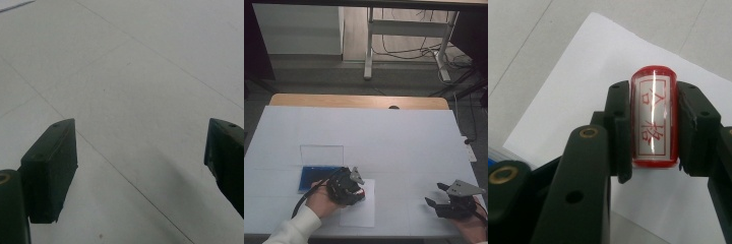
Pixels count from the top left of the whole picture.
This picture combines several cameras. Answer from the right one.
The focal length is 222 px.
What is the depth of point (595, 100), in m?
0.135
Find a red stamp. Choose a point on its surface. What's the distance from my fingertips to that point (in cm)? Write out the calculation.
Where the fingertips would meet: at (646, 112), depth ≈ 10.8 cm
Red stamp: at (653, 116), depth ≈ 10.2 cm
Ahead = object depth - fingertip depth = 10.2 - 10.8 = -0.6 cm
Right of the fingertips ≈ 0.3 cm
Down from the fingertips ≈ 0.2 cm
Straight-line distance = √(ahead² + right² + down²) = √((-0.6)² + 0.3² + 0.2²) = 0.7 cm
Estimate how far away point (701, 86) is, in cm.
13.8
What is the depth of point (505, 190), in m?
0.056
